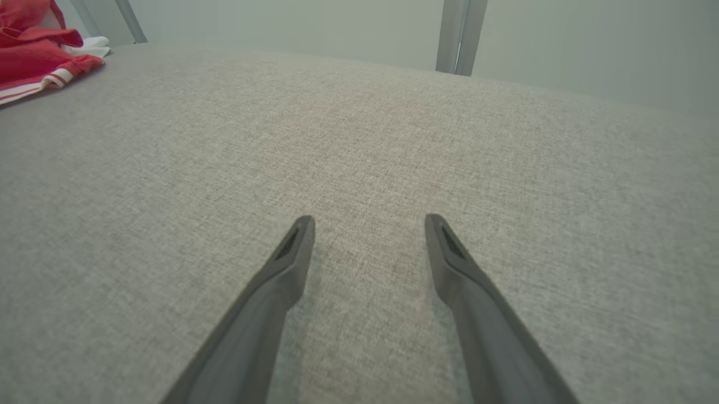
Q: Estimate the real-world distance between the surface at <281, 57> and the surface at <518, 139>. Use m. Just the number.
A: 0.239
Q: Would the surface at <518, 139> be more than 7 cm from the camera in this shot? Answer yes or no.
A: yes
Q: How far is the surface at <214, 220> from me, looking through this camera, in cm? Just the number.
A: 12.8
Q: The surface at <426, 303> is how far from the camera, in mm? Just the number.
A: 96
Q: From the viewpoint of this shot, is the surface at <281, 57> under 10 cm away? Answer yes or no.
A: no
